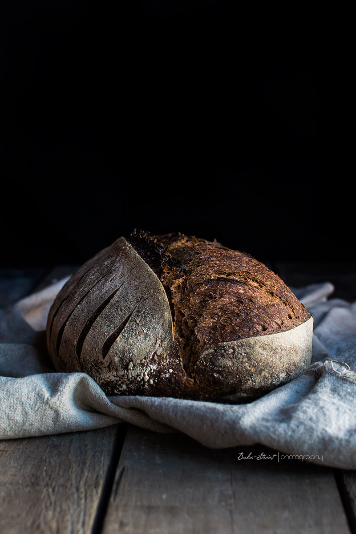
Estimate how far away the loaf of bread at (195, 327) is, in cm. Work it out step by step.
Opposite edges: (48, 312), (312, 330)
Real size ≈ 19.3 cm
Size in pixels = sqrt((312 - 48)^2 + (330 - 312)^2) = 265 px
Focal length ≈ 790 px
Depth = focal length * real size / size in pixels = 790 * 19.3 / 265 = 57.5 cm
